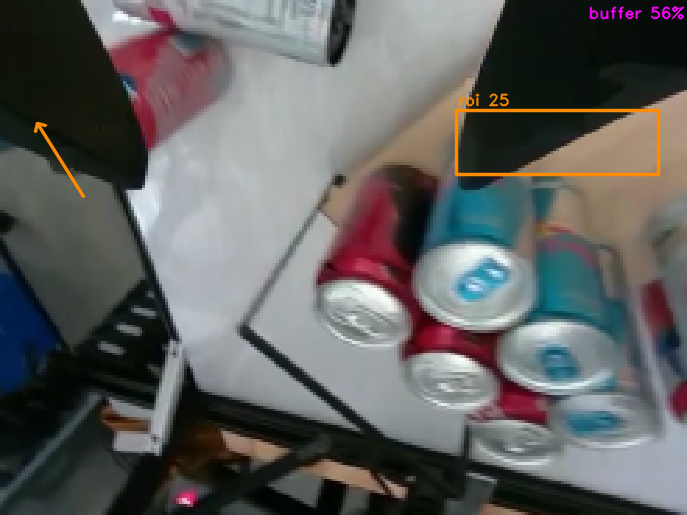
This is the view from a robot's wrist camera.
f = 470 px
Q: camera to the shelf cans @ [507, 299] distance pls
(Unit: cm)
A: 20.2
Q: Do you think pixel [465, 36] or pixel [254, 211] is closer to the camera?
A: pixel [465, 36]
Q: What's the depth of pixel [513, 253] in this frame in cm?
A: 19.2
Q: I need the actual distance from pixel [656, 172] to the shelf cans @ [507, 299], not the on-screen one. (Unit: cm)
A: 15.1
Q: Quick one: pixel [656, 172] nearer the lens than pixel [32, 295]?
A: yes
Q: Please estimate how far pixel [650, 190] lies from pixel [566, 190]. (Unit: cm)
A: 5.2
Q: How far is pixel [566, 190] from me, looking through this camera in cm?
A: 28.1
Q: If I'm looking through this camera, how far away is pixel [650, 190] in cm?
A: 28.0
